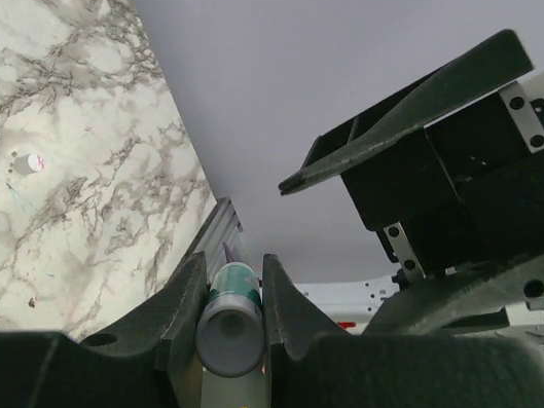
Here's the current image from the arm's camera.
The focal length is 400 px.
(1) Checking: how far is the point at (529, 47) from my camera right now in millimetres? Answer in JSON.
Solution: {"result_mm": 625}
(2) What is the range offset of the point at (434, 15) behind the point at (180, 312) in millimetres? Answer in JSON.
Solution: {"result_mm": 537}
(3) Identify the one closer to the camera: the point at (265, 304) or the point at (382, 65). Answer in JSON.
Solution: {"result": "point at (265, 304)"}
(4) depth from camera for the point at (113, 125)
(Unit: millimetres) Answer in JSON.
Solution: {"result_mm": 573}
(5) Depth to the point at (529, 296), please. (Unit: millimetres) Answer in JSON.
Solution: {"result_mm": 173}
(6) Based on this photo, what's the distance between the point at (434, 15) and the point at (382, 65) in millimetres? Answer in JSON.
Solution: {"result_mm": 101}
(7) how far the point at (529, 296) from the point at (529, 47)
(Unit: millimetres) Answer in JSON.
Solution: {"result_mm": 598}
